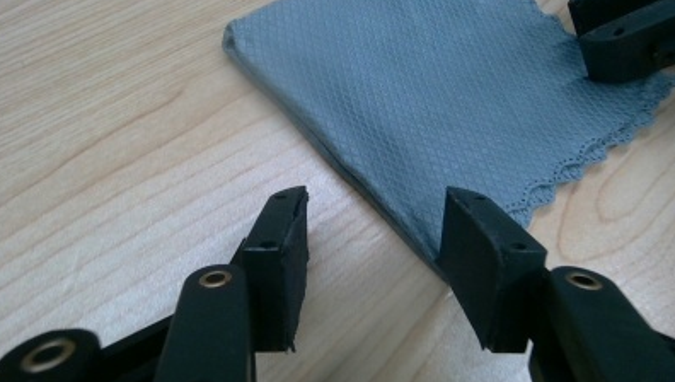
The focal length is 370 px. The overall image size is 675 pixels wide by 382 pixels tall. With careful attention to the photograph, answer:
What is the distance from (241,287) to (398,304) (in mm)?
54

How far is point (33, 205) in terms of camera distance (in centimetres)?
11.3

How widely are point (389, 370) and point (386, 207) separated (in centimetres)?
4.6

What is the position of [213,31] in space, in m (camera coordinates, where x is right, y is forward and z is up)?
(-0.050, 0.151, 0.065)

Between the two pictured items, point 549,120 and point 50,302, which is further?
point 549,120

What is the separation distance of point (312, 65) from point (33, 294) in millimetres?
113

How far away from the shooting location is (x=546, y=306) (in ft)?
0.215

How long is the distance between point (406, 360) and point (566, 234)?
0.213 feet

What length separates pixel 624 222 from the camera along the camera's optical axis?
11.8cm

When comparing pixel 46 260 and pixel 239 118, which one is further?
pixel 239 118

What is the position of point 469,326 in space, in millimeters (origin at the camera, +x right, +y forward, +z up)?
(37, 102, -38)

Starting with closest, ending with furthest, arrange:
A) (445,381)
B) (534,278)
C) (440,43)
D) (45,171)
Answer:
(534,278) → (445,381) → (45,171) → (440,43)

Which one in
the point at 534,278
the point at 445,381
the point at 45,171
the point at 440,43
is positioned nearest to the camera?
the point at 534,278

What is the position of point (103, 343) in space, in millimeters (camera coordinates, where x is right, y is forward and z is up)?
(-61, 96, -40)

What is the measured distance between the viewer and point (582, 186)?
12.4 centimetres

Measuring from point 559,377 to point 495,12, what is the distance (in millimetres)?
147

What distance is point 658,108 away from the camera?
0.141 m

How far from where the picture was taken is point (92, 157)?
0.400ft

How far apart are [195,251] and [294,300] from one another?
0.151ft

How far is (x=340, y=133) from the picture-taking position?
124 mm

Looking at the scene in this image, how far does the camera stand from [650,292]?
108 millimetres

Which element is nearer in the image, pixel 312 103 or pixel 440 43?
pixel 312 103

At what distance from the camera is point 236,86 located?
13.8cm
